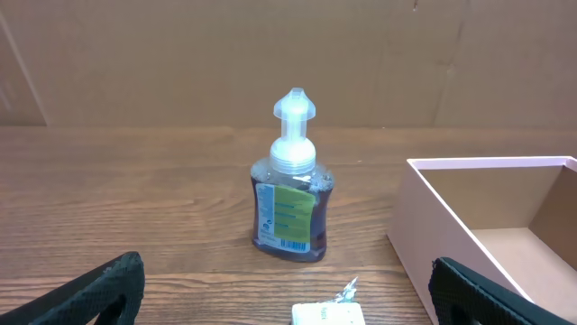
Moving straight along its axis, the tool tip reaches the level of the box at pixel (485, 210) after 21.3cm.
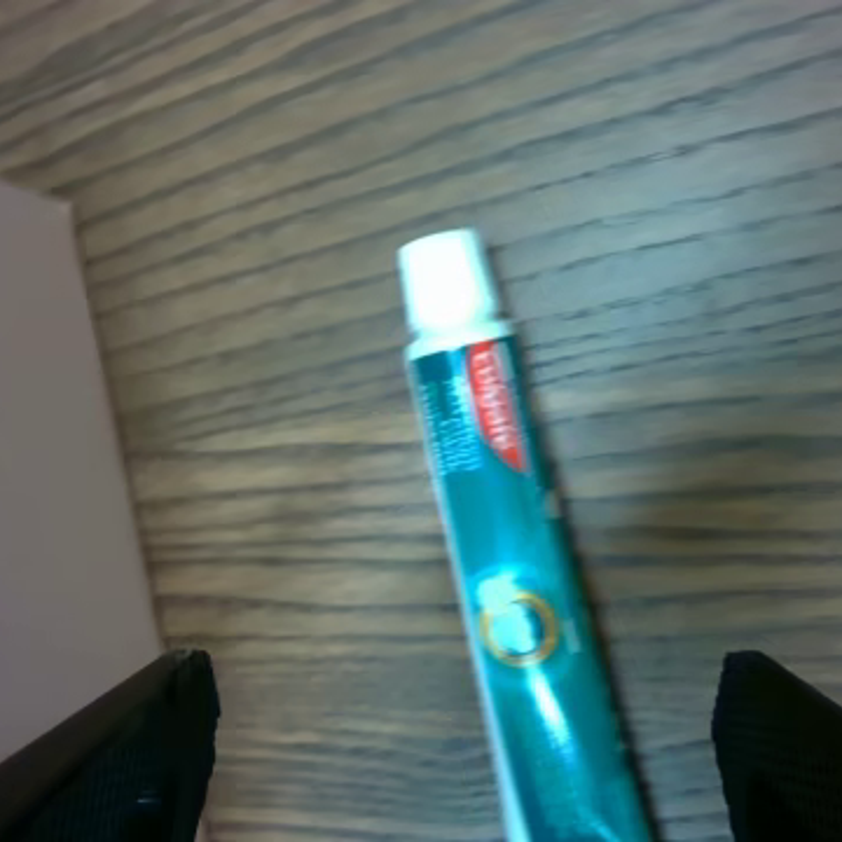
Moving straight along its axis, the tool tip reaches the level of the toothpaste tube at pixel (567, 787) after 3.2cm.
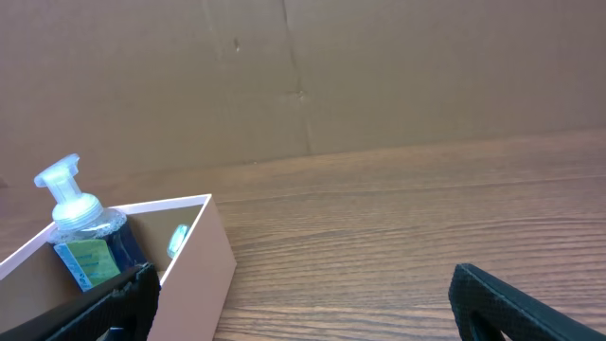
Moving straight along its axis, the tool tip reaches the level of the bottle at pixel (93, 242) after 18.2cm.
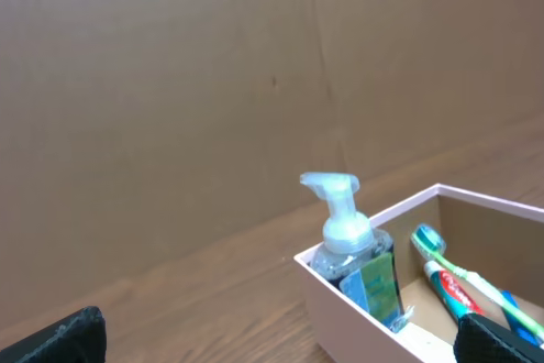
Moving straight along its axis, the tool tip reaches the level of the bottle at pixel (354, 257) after 17.3cm.
